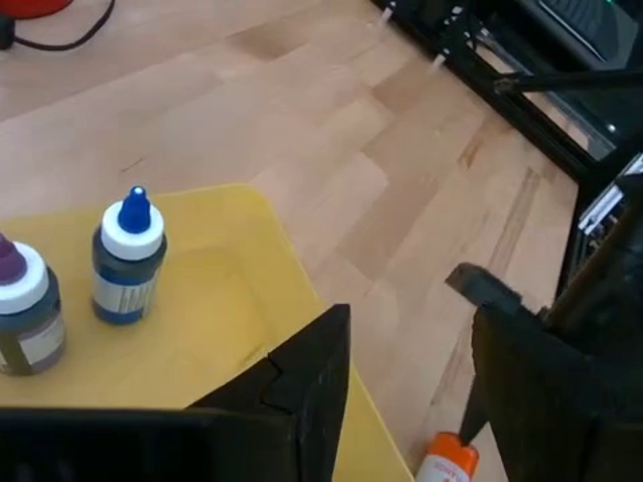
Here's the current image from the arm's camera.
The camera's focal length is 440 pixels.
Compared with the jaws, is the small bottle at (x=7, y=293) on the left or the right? left
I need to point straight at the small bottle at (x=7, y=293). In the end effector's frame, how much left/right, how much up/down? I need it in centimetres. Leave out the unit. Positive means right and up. (-14.9, -2.0)
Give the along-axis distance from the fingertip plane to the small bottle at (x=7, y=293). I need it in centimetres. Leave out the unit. 5.6
